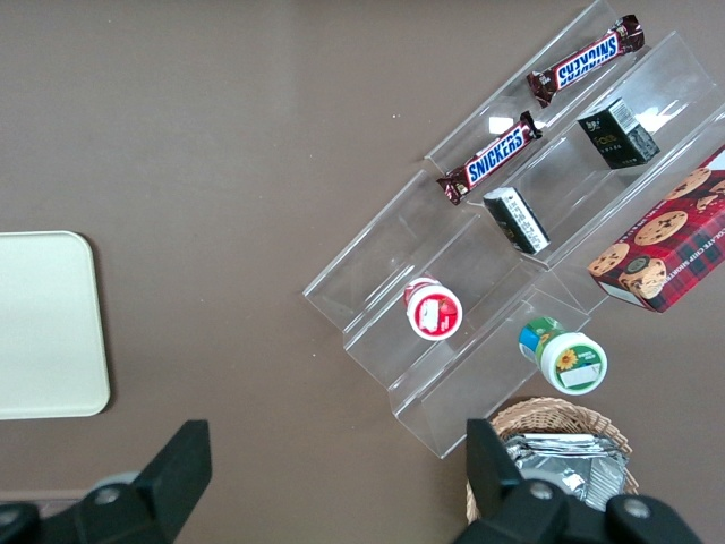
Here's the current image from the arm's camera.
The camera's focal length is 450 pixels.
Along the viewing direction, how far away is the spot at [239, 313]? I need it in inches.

23.7

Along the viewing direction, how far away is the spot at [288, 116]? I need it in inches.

22.4

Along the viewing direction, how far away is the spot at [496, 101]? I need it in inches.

22.5

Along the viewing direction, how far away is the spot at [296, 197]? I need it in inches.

23.0

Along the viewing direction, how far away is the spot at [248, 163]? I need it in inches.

22.7

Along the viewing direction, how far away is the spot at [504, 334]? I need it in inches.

20.2

